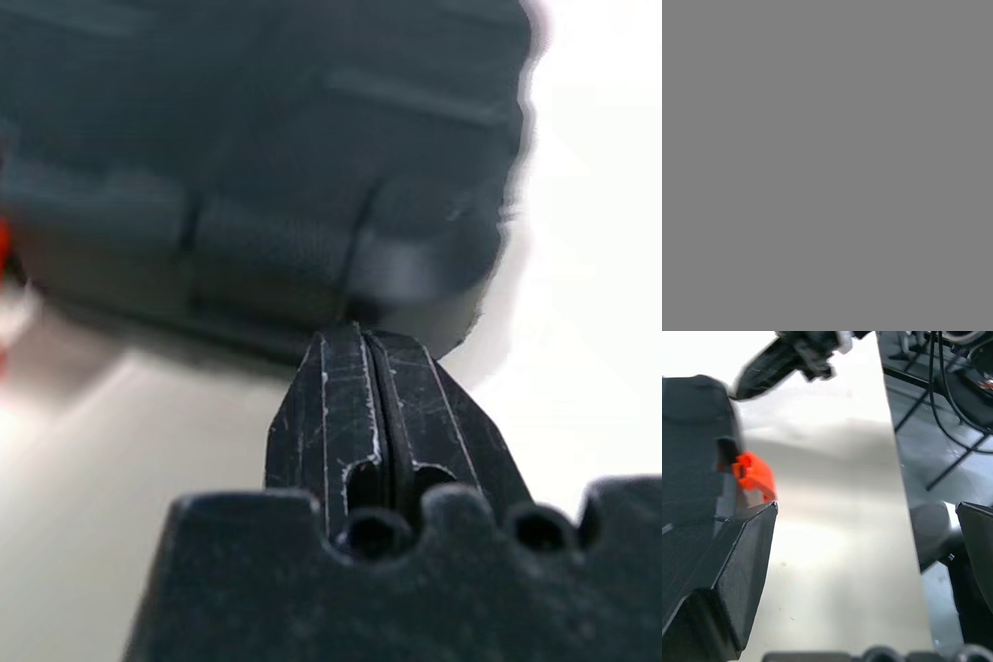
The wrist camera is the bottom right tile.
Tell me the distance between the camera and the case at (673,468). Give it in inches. About 6.7 inches.
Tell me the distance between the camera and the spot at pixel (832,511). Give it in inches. About 9.7 inches.
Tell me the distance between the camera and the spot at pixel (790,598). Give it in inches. About 7.6 inches.
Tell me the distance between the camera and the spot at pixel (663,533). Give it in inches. About 5.5 inches.
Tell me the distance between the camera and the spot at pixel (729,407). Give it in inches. About 8.9 inches.
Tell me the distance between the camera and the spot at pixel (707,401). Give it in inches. About 9.2 inches.
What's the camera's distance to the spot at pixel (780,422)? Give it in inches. About 12.4 inches.
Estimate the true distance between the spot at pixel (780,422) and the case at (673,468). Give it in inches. About 6.4 inches.
